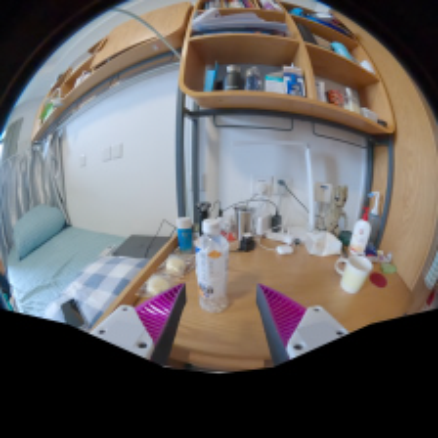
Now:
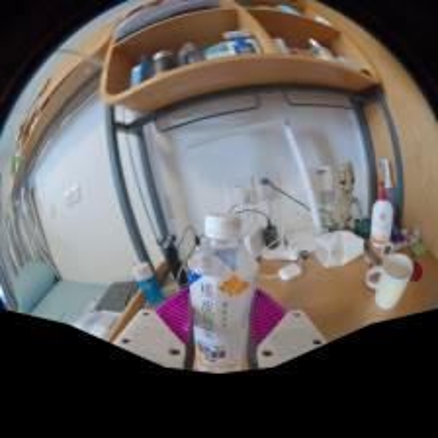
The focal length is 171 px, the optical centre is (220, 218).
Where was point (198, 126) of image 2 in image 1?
[244, 130]
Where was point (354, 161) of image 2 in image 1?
[351, 186]
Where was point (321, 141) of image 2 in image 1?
[331, 164]
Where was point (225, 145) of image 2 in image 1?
[259, 148]
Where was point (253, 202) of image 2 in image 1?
[269, 195]
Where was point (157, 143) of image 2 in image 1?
[206, 131]
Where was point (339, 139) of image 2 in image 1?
[346, 166]
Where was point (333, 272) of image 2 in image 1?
[314, 258]
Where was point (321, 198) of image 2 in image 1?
[319, 206]
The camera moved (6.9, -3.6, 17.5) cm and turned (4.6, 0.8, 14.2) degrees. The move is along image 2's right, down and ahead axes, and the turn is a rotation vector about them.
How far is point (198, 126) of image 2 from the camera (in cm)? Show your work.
Match in image 1: (244, 130)
Lens distortion: too large to triangulate
Depth ~ 50.7 cm
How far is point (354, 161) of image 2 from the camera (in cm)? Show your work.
Match in image 1: (351, 186)
Lens distortion: too large to triangulate
Depth ~ 47.4 cm
